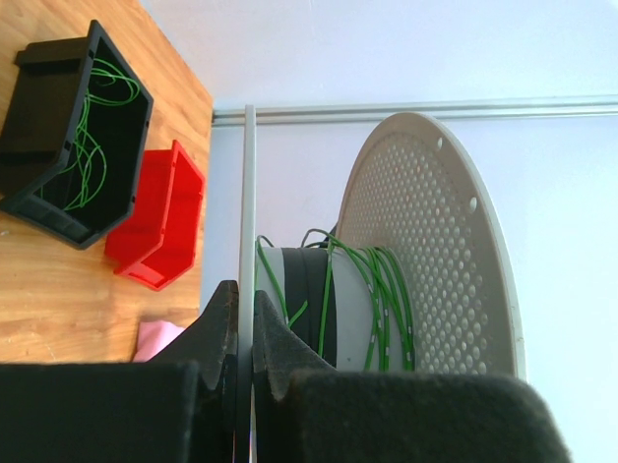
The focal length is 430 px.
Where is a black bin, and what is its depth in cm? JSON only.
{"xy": [46, 179], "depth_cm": 33.6}
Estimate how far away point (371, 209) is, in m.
0.20
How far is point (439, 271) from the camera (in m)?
0.14
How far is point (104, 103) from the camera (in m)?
0.47
